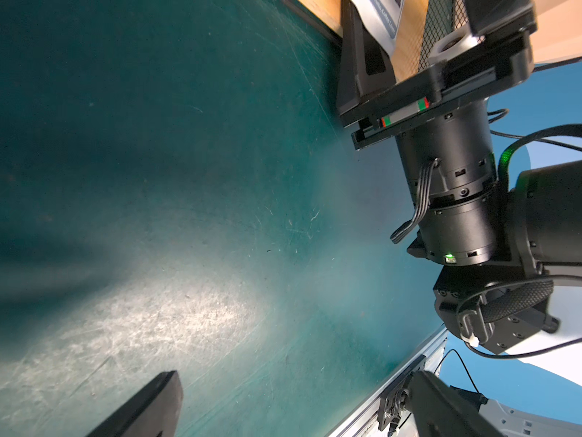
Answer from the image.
Is the point at [173, 143] set back farther from the camera than the point at [349, 370]? no
Can you tell me whether the point at [258, 226] or the point at [187, 239] is closer to the camera? the point at [187, 239]
Which is the far one, the point at [42, 338] or the point at [271, 237]? the point at [271, 237]
